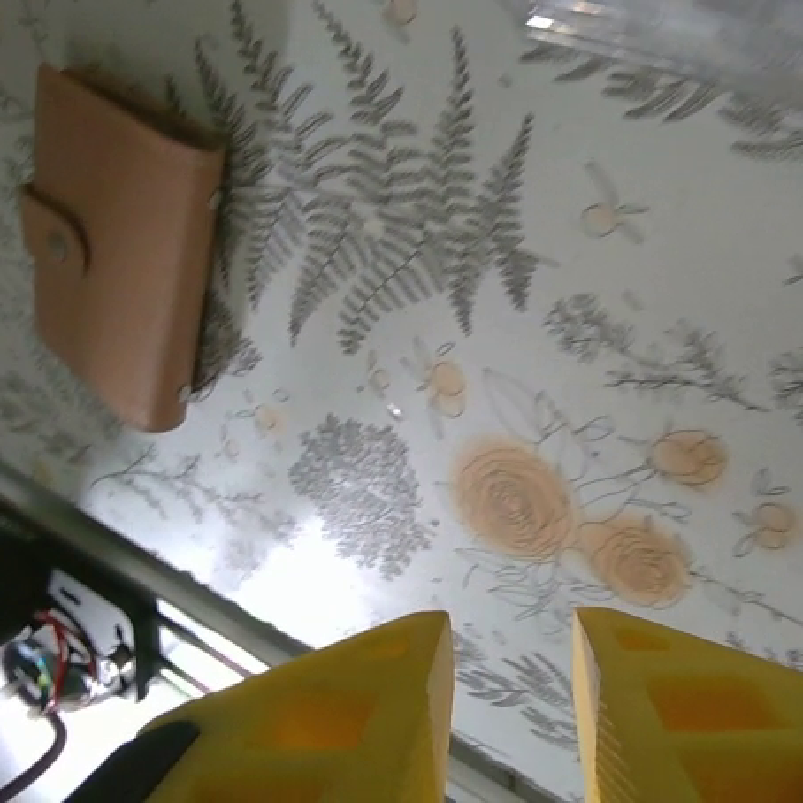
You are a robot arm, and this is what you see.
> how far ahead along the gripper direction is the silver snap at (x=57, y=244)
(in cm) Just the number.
16.3
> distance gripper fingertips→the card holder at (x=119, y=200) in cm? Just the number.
19.4
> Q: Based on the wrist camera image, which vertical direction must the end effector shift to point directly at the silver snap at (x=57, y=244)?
up
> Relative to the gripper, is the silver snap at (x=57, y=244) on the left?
yes
